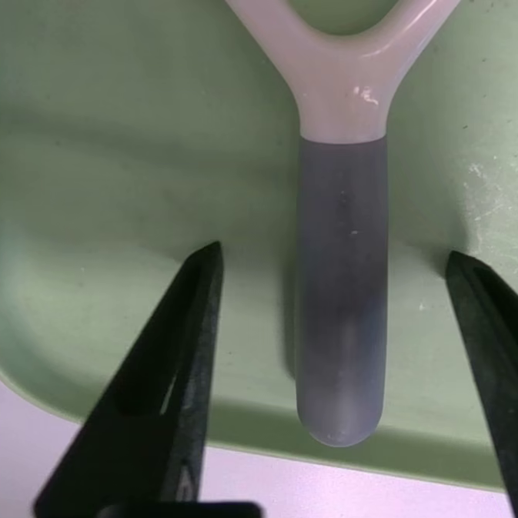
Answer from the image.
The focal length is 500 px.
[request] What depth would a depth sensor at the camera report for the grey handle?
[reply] 105 millimeters
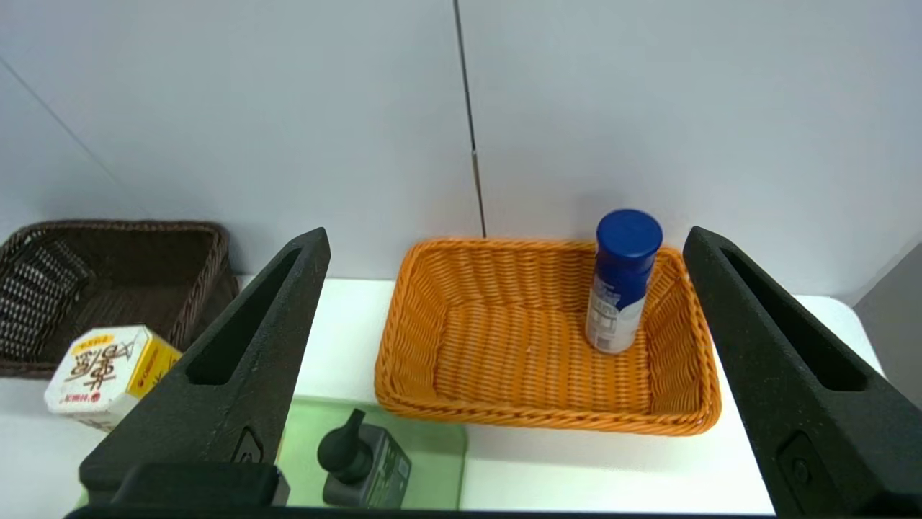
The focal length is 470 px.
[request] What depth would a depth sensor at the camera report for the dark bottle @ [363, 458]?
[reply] 344 millimeters
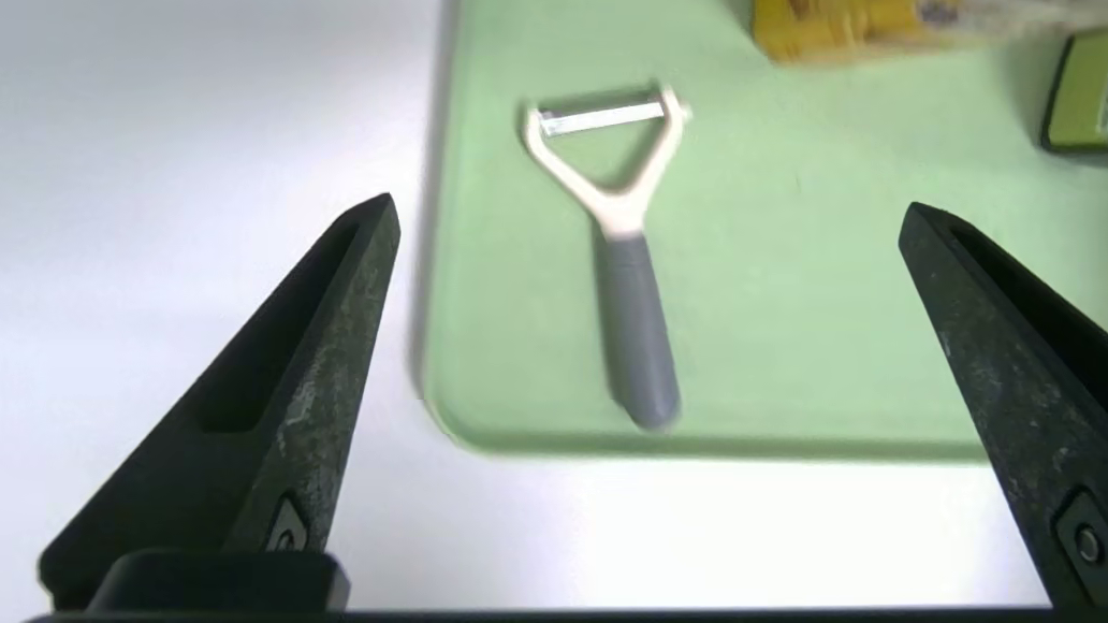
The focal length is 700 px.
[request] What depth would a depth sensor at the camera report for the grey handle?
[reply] 288 millimeters
